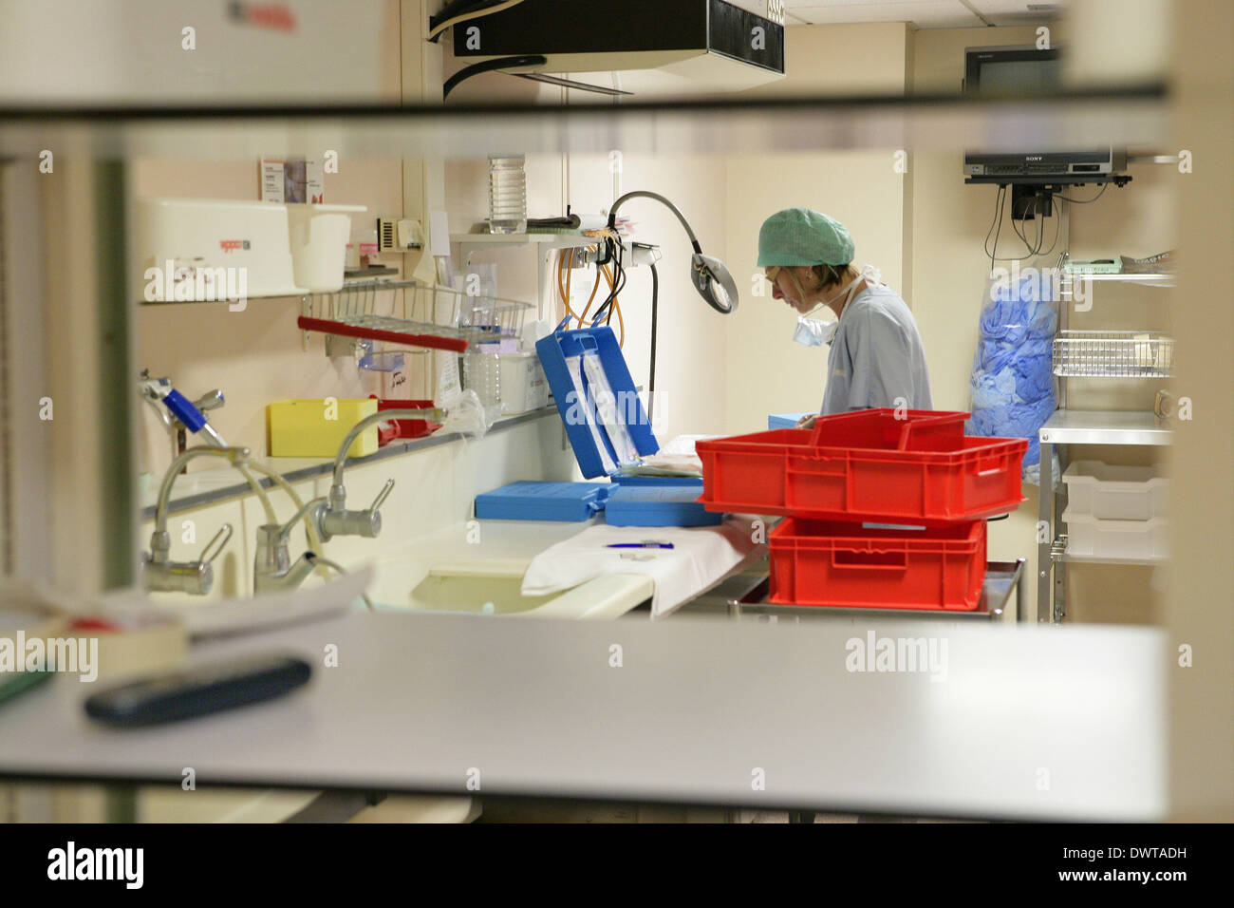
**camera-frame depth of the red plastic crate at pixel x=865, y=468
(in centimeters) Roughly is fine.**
340 centimeters

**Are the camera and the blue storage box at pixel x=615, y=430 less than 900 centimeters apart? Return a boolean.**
True

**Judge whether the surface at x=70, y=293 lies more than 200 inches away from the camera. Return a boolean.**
False

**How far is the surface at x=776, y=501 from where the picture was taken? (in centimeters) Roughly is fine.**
350 centimeters

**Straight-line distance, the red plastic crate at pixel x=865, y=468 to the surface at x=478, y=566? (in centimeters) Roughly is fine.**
73 centimeters

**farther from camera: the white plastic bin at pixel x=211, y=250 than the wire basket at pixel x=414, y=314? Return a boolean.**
False

